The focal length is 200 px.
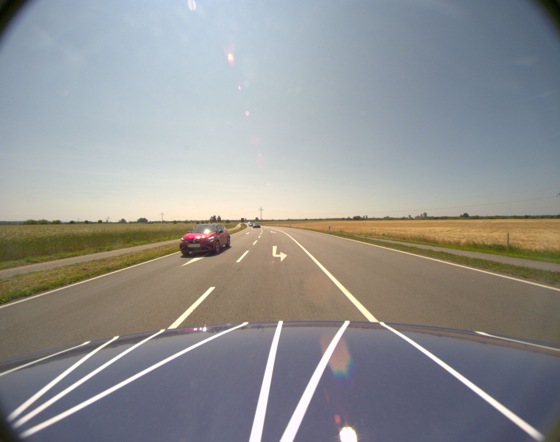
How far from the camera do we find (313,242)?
47.3 feet

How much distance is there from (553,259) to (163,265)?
1755cm

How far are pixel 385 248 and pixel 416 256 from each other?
2202mm

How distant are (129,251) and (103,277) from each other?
7.99m

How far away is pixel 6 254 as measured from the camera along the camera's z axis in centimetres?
972

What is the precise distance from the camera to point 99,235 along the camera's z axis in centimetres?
1476

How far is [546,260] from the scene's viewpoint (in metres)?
9.01

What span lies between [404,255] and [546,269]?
16.1 ft

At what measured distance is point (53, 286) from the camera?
18.3 ft

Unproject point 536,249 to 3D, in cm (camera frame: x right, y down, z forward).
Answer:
(1354, 139, 1041)

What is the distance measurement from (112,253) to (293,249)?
39.2ft

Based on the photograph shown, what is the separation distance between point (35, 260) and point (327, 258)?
14.5 m

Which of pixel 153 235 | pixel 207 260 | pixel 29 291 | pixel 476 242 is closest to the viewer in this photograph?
pixel 29 291

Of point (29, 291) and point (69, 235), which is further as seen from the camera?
point (69, 235)

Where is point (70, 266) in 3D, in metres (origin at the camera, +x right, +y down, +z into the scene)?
(-9.72, 2.00, 9.09)

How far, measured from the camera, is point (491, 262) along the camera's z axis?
8.77 m

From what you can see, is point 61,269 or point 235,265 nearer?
point 235,265

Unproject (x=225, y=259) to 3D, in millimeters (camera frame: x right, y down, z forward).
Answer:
(-2593, 1694, 9077)

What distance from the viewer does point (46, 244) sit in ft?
37.8

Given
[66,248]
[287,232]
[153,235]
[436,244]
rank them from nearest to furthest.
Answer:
[66,248], [436,244], [153,235], [287,232]

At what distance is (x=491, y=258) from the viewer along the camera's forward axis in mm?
9799

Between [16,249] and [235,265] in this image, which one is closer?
[235,265]

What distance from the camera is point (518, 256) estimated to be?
10.4 metres
